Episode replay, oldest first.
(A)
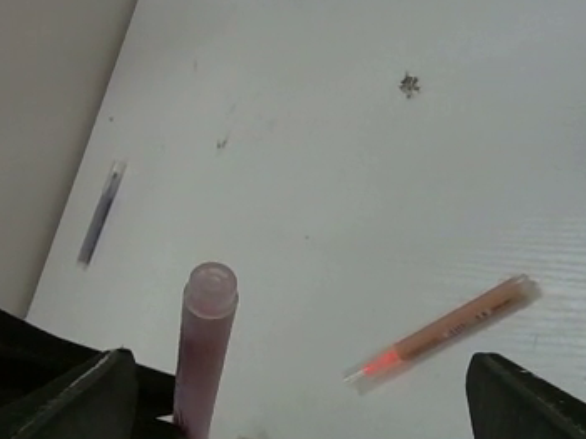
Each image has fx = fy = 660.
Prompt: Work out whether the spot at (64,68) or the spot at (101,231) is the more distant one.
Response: spot at (64,68)

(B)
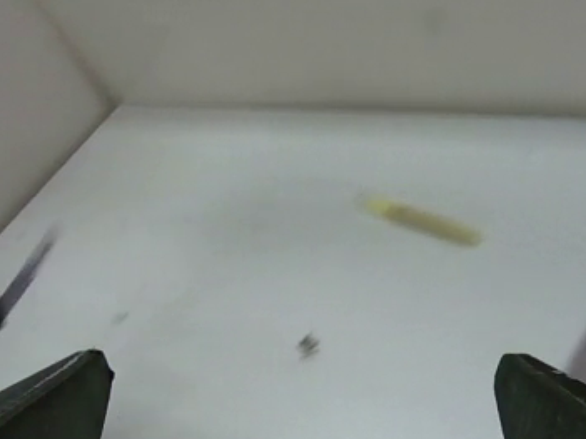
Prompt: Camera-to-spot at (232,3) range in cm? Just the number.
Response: 64.6

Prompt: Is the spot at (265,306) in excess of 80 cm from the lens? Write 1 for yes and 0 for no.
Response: 0

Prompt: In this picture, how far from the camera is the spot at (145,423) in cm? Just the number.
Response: 48.0

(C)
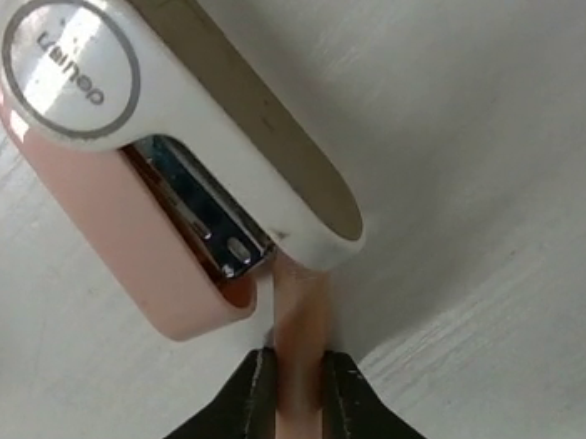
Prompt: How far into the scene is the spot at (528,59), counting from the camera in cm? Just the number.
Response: 11.5

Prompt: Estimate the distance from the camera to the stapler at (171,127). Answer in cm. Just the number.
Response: 9.9

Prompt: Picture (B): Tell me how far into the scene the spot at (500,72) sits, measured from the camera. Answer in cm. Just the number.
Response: 54.4

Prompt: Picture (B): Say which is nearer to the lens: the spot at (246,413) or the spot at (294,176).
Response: spot at (246,413)

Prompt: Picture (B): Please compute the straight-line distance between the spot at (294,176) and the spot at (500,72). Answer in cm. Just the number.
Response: 20.3

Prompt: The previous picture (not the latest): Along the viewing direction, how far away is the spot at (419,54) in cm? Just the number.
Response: 57.2

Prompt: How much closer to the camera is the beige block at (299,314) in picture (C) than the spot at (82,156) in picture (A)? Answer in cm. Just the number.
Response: 68.8

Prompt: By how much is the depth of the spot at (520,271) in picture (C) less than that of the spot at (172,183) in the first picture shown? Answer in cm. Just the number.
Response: 48.9

